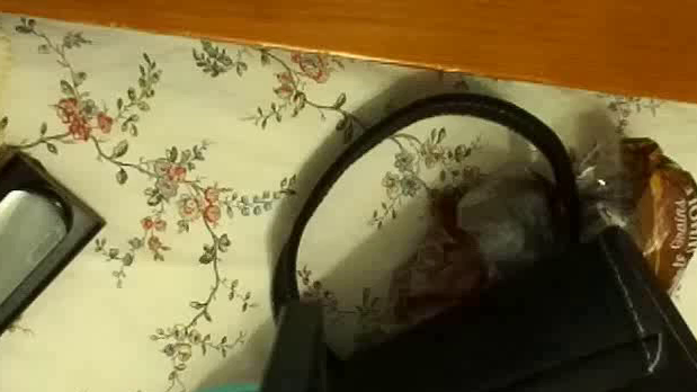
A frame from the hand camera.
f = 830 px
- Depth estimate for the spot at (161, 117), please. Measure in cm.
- It's 50.0 cm away.
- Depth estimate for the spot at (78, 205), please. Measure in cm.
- It's 48.0 cm away.
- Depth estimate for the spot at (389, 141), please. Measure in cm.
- It's 53.6 cm away.
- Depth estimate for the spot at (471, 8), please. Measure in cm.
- It's 41.1 cm away.
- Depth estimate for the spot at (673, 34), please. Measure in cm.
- It's 44.6 cm away.
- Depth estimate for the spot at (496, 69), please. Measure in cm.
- It's 41.9 cm away.
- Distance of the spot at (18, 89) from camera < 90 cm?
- yes
